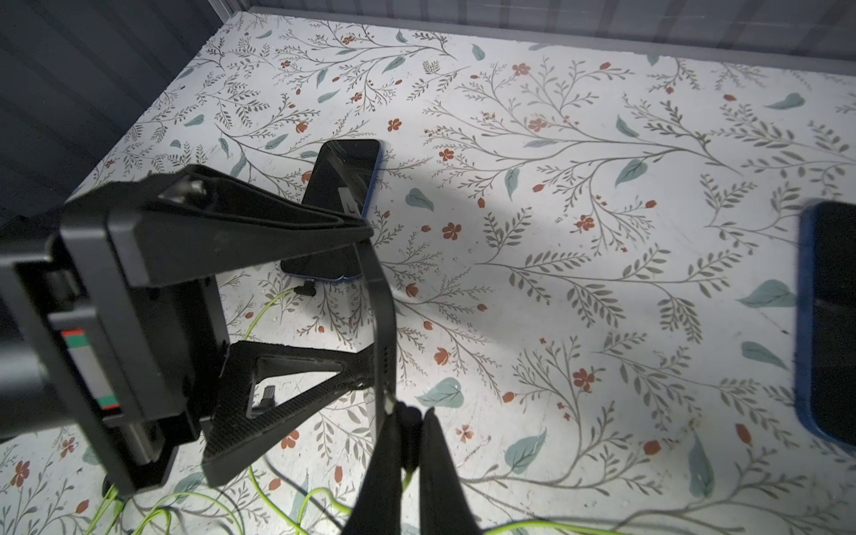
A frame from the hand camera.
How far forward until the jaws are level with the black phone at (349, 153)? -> Approximately 10.3 in.
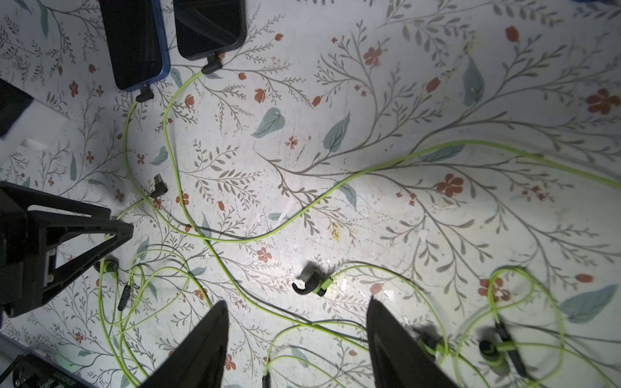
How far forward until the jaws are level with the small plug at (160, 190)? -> Approximately 5.5 in.
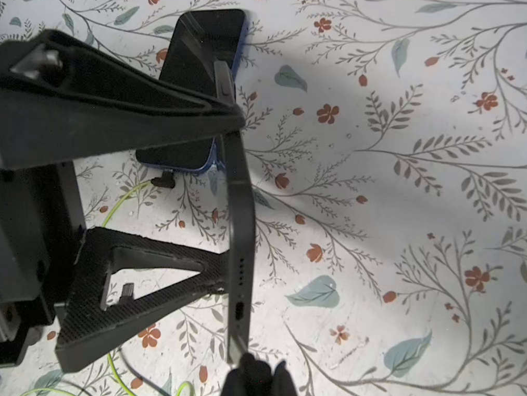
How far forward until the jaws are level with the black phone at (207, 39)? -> Approximately 10.7 in.
